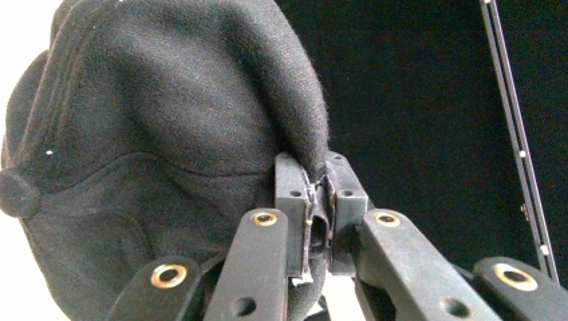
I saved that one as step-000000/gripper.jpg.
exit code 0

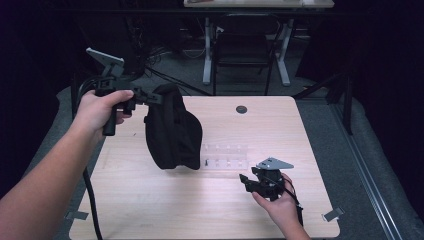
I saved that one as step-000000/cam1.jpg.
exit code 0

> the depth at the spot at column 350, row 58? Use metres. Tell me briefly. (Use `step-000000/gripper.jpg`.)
Roughly 1.373 m from the viewpoint.
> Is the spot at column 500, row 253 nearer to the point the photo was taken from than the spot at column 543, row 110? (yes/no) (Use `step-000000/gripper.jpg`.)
No
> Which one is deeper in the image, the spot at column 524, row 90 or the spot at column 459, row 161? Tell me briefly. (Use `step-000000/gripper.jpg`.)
The spot at column 459, row 161 is the farther one.
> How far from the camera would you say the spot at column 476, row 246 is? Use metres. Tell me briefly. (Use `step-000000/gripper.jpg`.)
1.148 m, roughly.
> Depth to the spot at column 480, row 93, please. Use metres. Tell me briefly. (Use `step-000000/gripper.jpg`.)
Depth: 1.065 m.
